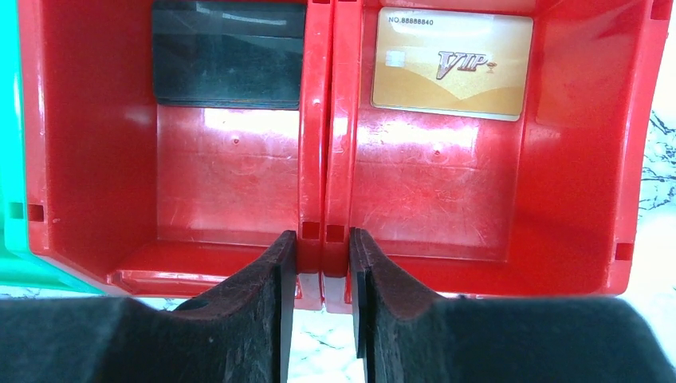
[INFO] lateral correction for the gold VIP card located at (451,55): right
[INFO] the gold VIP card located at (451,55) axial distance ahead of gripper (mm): 100
